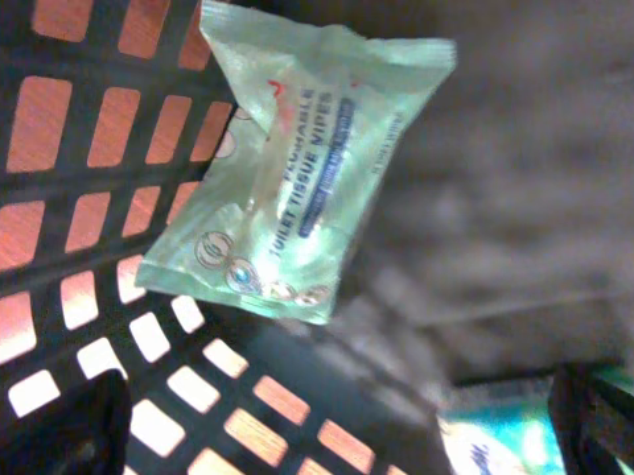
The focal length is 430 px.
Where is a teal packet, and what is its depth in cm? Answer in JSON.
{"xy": [334, 87], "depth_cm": 13.8}
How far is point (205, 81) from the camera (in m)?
0.153
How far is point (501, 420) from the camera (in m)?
0.165
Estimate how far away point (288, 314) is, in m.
0.180
